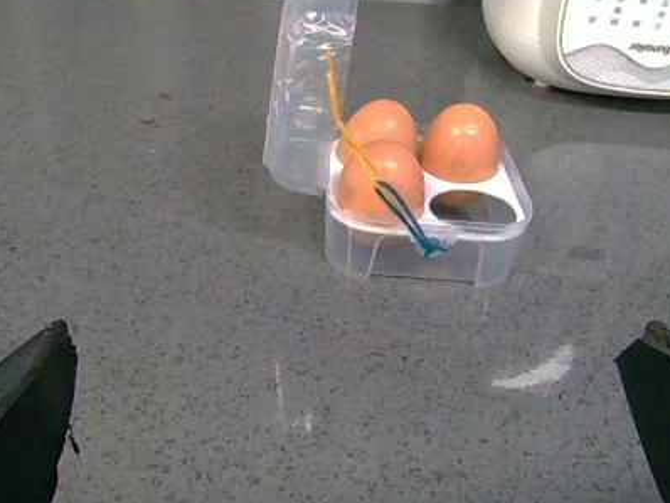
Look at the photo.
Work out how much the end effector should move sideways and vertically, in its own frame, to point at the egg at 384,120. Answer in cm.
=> Move 4.1 cm to the right and 6.7 cm down.
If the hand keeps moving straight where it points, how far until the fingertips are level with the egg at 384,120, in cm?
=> Close to 24.8 cm.
